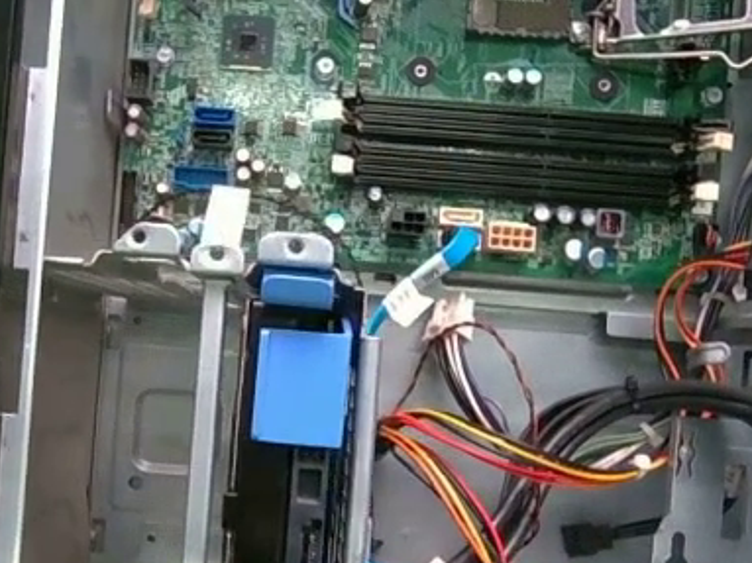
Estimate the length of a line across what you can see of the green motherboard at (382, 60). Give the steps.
Actual size ~ 24.3 cm
Edges: (132, 47), (726, 79)
Apparent size = sqrt((726 - 132)**2 + (79 - 47)**2) = 595 px
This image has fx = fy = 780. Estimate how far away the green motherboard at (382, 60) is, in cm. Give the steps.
Depth = focal length * actual size / apparent size = 780 * 24.3 / 595 = 31.9 cm
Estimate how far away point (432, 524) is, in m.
0.33
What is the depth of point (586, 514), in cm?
33.0
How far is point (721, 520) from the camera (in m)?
0.27
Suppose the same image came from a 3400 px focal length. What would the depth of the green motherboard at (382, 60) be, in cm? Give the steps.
Depth = focal length * actual size / apparent size = 3400 * 24.3 / 595 = 138.9 cm
